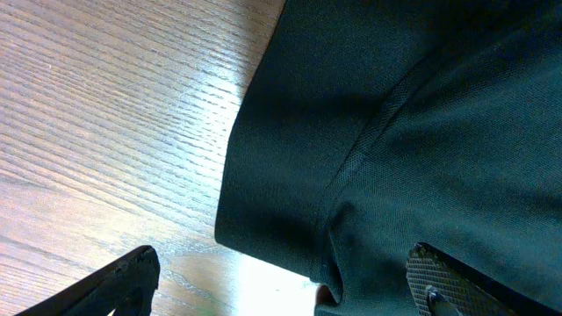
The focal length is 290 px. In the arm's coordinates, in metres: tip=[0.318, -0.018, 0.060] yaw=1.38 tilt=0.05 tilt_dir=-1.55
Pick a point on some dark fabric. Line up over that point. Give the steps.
Dark fabric: pixel (395, 153)
Going straight down, the gripper lands at: (288, 162)
Gap right in the picture ≈ 0.057 m
Gap up in the picture ≈ 0.008 m
Picture right, in the arm's axes = (cos(yaw), sin(yaw)) = (cos(1.38), sin(1.38)) = (0.190, 0.982)
Picture up, in the arm's axes = (-sin(yaw), cos(yaw)) = (-0.982, 0.190)
Move = gap right · picture right + gap up · picture up = 0.057 · (0.190, 0.982) + 0.008 · (-0.982, 0.190) = (0.003, 0.057) m
New position = tip + move = (0.318, -0.018) + (0.003, 0.057) = (0.321, 0.039) m
Length of the move = √(0.003² + 0.057²) = 0.057 m
Lined up to begin with (within 0.02 m)? 0.057 ≥ 0.02, so no
